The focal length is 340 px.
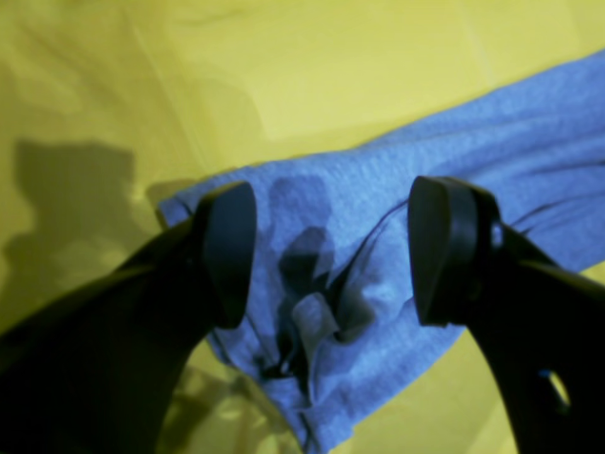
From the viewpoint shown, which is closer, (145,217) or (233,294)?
(233,294)

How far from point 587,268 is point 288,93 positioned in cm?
28.8

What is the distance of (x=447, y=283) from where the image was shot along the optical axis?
79 mm

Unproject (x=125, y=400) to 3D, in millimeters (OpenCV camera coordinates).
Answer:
(-33, 32, 67)

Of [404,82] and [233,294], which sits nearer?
[233,294]

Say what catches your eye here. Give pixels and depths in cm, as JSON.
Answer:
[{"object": "t-shirt", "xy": [498, 144], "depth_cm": 23.2}]

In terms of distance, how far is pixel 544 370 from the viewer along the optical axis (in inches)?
2.42

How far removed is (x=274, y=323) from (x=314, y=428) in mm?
62

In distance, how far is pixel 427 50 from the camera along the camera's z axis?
9.26 inches

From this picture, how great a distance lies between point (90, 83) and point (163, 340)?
165mm

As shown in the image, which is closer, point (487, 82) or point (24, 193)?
point (24, 193)

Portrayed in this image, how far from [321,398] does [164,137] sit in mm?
164

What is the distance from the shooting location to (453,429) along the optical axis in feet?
0.717

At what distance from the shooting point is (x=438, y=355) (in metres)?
0.211

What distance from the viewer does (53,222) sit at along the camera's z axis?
0.590 feet

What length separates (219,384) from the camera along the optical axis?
0.190m

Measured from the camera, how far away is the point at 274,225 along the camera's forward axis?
0.641 ft

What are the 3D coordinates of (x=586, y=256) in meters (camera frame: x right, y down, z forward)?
(0.234, 0.024, 0.257)
